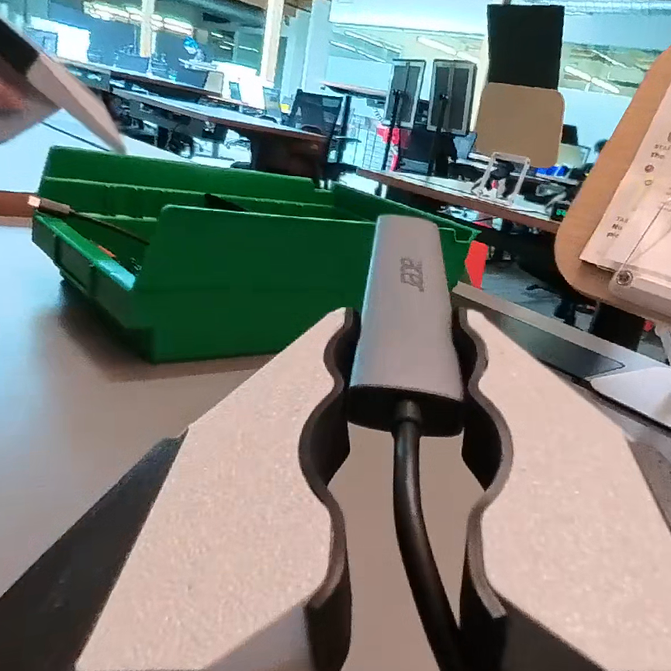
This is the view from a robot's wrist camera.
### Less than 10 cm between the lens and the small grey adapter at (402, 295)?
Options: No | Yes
No

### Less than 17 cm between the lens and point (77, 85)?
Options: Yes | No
No

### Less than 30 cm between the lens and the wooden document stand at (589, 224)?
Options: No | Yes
No

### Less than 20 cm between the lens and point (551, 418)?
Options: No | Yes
Yes

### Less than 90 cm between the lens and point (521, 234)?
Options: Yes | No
No

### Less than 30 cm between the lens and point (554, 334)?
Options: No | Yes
No

